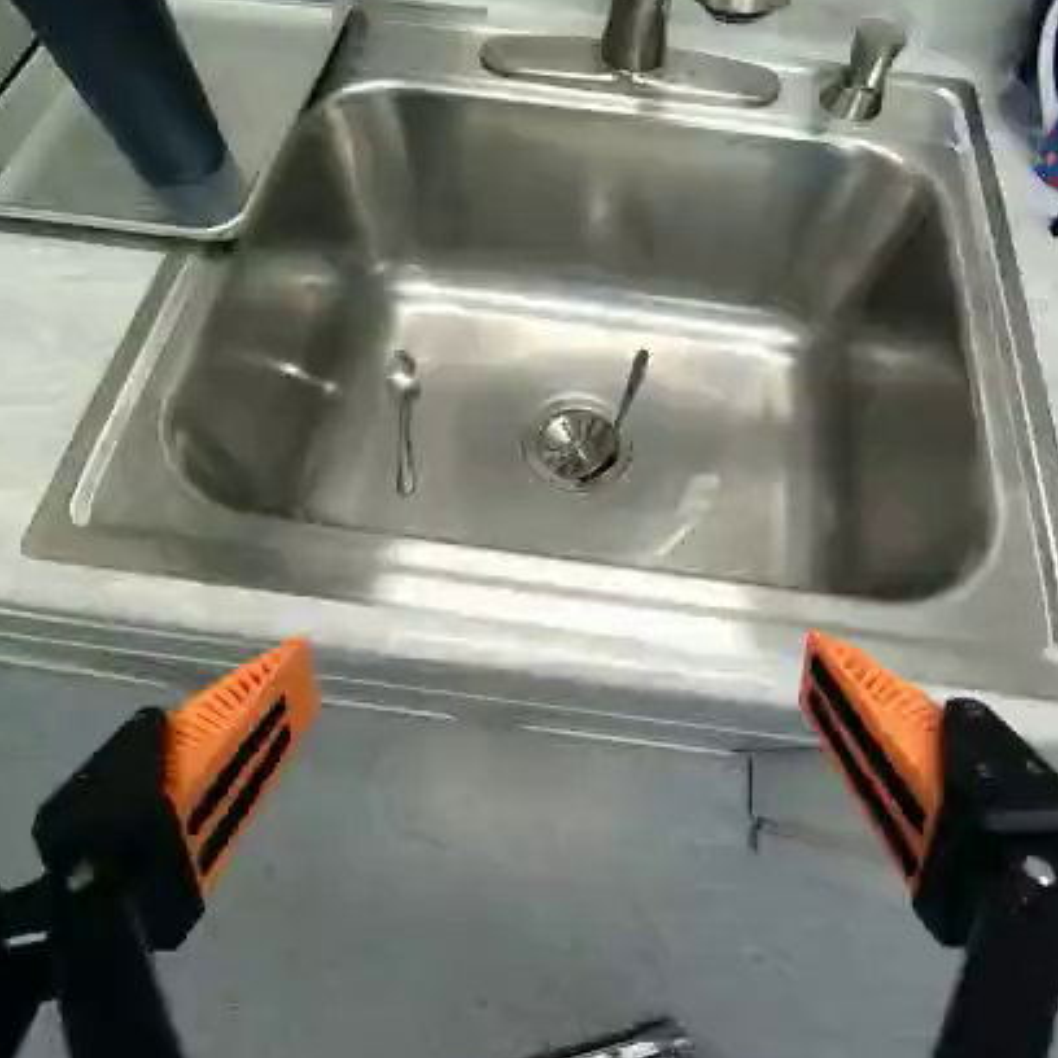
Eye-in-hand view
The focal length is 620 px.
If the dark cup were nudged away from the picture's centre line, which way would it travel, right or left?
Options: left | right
left
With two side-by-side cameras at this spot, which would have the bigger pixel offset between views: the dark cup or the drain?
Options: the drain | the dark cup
the dark cup
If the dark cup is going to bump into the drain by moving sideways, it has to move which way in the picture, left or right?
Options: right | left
right
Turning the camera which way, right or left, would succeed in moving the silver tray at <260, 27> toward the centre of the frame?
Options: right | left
left
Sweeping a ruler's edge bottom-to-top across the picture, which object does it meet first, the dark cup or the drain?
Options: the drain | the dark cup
the drain
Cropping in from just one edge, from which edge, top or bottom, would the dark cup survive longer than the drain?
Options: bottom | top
bottom
